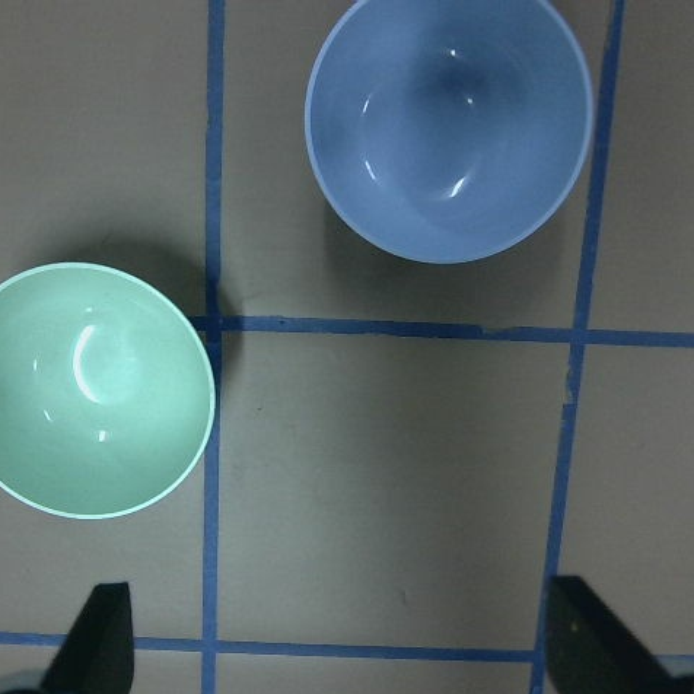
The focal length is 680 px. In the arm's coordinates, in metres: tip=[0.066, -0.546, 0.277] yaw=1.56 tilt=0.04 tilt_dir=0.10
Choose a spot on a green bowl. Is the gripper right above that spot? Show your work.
Green bowl: pixel (83, 390)
Spot straight below the gripper: (300, 370)
Offset right in the image: about -0.143 m
Offset up in the image: about -0.009 m
Image right, in the arm's axes = (cos(yaw), sin(yaw)) = (cos(1.56), sin(1.56)) = (0.011, 1.000)
Image up, in the arm's axes = (-sin(yaw), cos(yaw)) = (-1.000, 0.011)
Move = offset right * image right + offset up * image up = -0.143 * (0.011, 1.000) + (-0.009) * (-1.000, 0.011) = (0.007, -0.143) m
Goal = tip + move = (0.066, -0.546) + (0.007, -0.143) = (0.073, -0.689) m
Distance to move = sqrt(0.007^2 + (-0.143)^2) = 0.143 m
Lined up (within 0.02 m)? 0.143 >= 0.02, so no
